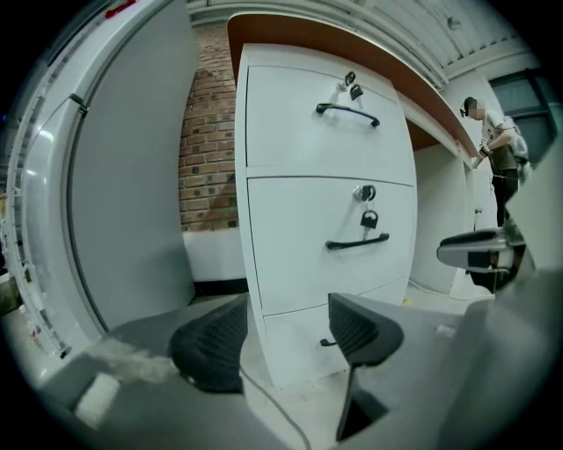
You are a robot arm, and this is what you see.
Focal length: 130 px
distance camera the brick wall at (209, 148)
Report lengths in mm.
Roughly 581 millimeters from the viewpoint.
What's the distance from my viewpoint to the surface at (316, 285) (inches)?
I'd estimate 6.9 inches.
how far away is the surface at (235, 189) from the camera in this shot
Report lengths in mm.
Maybe 637 millimeters.
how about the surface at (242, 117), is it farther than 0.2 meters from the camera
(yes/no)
no
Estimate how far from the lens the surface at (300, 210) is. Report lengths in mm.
That's 157 millimeters.
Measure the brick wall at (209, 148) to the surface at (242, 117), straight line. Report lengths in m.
That's roughly 0.632 meters.
